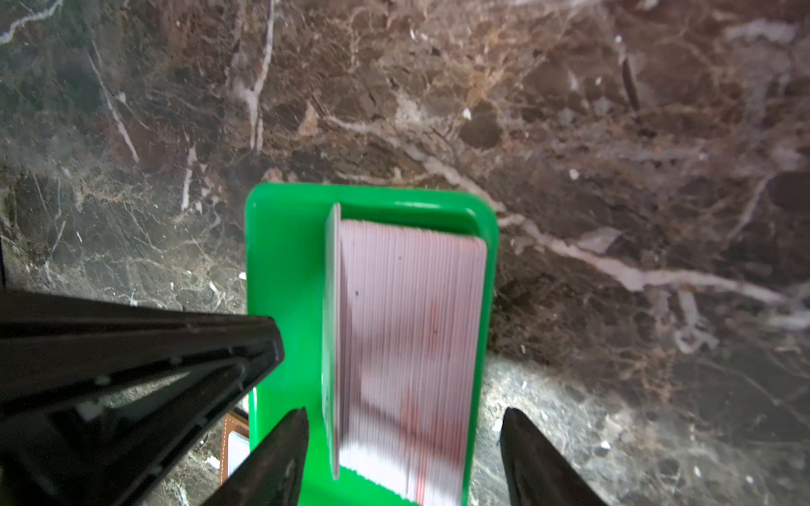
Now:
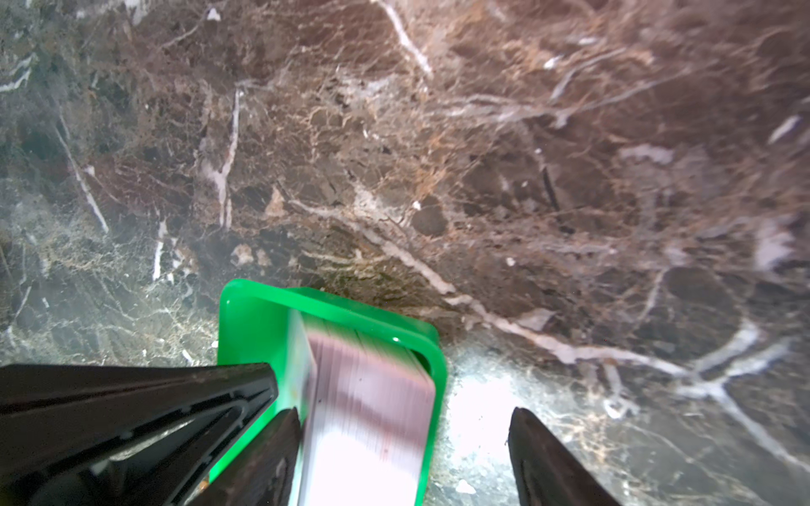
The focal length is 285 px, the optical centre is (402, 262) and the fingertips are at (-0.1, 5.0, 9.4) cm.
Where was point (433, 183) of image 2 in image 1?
[487, 87]
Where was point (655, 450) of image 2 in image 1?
[734, 389]
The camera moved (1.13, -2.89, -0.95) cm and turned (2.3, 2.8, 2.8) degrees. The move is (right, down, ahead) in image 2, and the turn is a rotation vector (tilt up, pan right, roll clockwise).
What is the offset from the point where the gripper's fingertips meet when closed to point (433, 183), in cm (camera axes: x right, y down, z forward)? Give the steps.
Match in image 1: (487, 87)
Lens distortion: small
With the camera's turn undone = (487, 87) rotated by (-2.3, -2.8, -2.8) degrees = (462, 101)
Shift in y = 101 - 183 = -82 px
Pixels from centre = 101 - 262 = -161 px
Depth = (focal length * move down - pixels from centre * move ahead) / shift = (285 * (-2.89) - (-161) * (-0.95)) / (-82) = (-823.65 - 152.95) / (-82) = -976.6 / (-82) = 11.9 cm
Right of the camera: about 1.3 cm
Down from the camera: about -3.1 cm
From the fingertips = (right, down, depth) - fingertips = (1.3, -3.1, 11.9) - (-0.1, 5.0, 9.4) = (1.4, -8.1, 2.5) cm
Between the fingers? no
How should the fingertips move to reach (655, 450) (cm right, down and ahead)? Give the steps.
Match in image 1: (734, 389)
Lens distortion: small
With the camera's turn undone = (734, 389) rotated by (-2.3, -2.8, -2.8) degrees = (714, 380)
Shift in y = 380 - 450 = -70 px
Pixels from centre = 380 - 262 = 118 px
Depth = (focal length * move down - pixels from centre * move ahead) / shift = (285 * (-2.89) - 118 * (-0.95)) / (-70) = (-823.65 - (-112.1)) / (-70) = -711.55 / (-70) = 10.2 cm
Right of the camera: about 9.2 cm
Down from the camera: about 6.3 cm
From the fingertips = (right, down, depth) - fingertips = (9.2, 6.3, 10.2) - (-0.1, 5.0, 9.4) = (9.3, 1.3, 0.8) cm
Between the fingers? no
